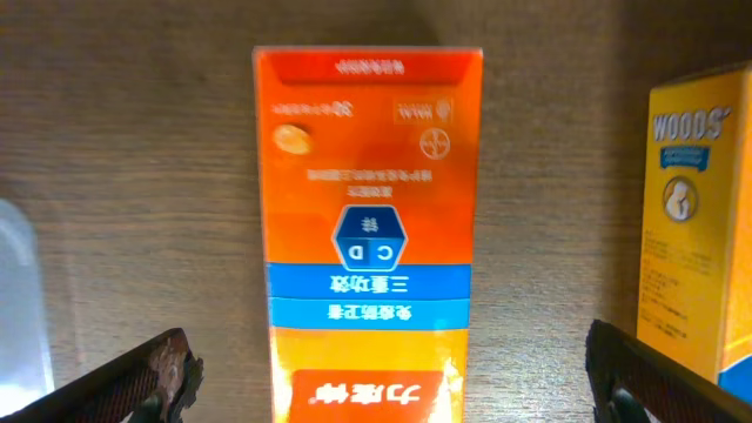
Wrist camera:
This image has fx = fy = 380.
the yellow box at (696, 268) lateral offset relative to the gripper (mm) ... right: 110
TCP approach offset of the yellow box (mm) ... 38
